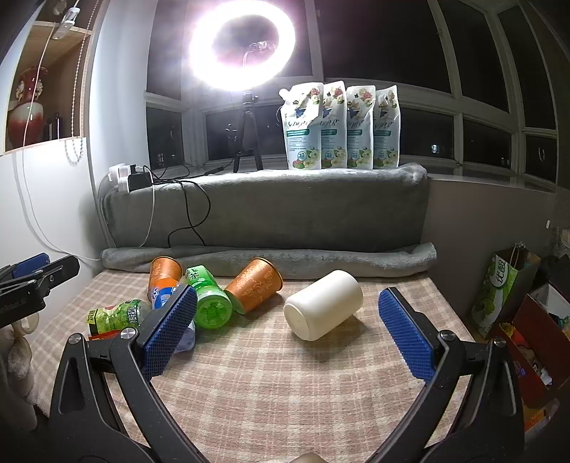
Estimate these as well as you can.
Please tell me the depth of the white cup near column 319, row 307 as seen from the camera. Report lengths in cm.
25.8 centimeters.
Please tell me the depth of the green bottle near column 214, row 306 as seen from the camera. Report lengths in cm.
29.6 centimeters.
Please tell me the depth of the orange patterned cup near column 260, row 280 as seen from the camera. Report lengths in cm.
34.1 centimeters.
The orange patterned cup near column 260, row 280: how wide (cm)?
6.1 centimeters.
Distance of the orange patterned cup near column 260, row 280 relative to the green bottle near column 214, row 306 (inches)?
3.3 inches.
